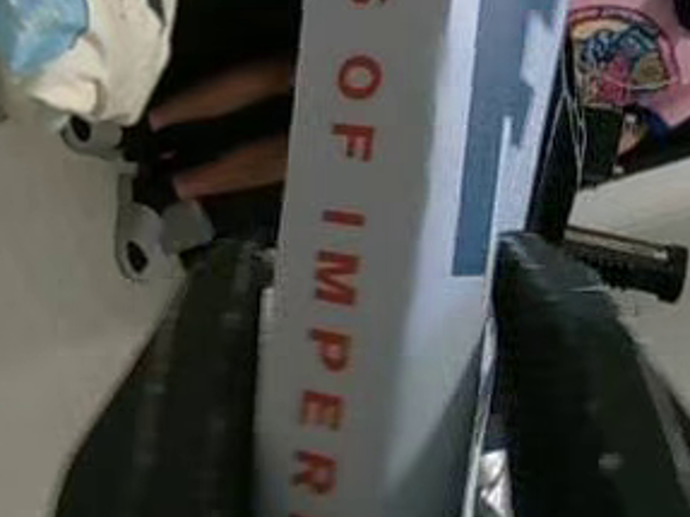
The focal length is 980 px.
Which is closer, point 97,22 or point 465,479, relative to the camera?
point 465,479

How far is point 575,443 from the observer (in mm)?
74

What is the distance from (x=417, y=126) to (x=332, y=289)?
0.013 m

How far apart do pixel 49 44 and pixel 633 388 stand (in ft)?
1.823

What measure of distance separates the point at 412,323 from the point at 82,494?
0.025 metres

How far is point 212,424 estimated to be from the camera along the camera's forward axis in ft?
0.231

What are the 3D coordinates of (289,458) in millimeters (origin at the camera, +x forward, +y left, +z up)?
(73, 4, -14)

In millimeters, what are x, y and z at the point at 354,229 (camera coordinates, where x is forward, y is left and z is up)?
(70, -1, 2)

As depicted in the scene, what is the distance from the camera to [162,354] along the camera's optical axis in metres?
0.077

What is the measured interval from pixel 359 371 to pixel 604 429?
17 mm

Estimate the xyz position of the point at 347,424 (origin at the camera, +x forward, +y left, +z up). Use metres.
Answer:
(0.072, 0.000, -0.012)

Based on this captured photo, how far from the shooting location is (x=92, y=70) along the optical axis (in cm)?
61.4

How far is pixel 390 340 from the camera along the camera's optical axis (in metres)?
0.070

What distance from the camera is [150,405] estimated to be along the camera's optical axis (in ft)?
0.237

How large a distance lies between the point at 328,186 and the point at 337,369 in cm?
1.3

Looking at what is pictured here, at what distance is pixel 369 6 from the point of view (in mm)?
68

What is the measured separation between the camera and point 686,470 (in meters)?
0.069

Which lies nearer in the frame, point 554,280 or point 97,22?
point 554,280

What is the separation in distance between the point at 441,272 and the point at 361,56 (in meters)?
0.017

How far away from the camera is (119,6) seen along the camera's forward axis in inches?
25.80

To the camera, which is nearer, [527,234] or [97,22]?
[527,234]
